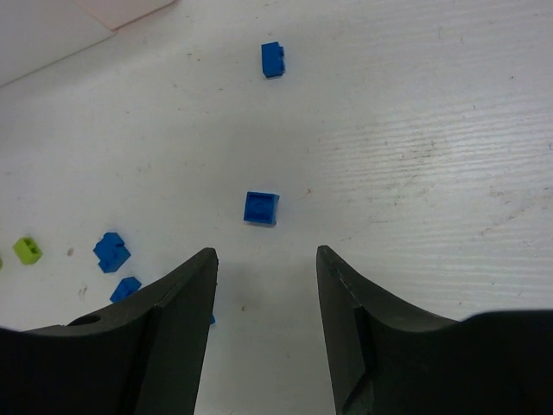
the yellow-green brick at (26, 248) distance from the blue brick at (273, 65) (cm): 20
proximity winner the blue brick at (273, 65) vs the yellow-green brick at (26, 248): blue brick
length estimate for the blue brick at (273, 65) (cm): 2
